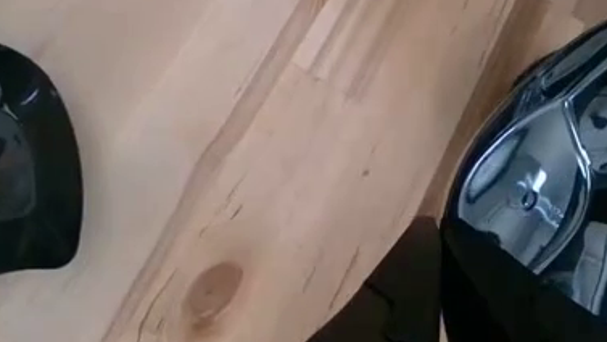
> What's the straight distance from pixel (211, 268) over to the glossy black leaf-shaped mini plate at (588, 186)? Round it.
About 6 inches.
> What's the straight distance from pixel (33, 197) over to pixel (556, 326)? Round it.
About 8 inches.
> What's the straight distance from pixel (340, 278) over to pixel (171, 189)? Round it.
About 3 inches.
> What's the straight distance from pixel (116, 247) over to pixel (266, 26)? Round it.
About 5 inches.
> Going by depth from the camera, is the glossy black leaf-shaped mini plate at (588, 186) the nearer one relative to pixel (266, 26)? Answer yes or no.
Yes.
